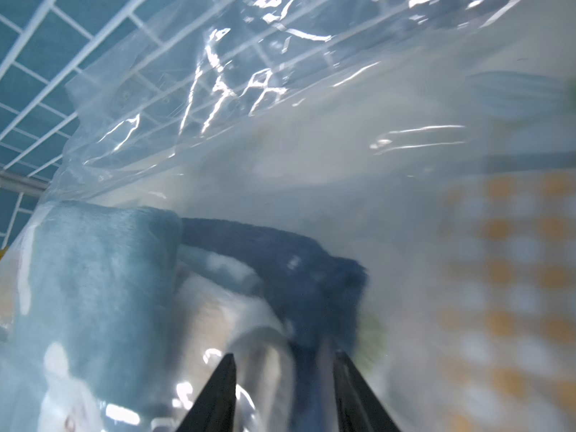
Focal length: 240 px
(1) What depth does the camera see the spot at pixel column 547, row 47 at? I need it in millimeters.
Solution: About 183 millimeters.
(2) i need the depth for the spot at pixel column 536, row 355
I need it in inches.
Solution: About 5.1 inches.
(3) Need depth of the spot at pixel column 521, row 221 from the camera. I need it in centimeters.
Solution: About 15.6 centimeters.
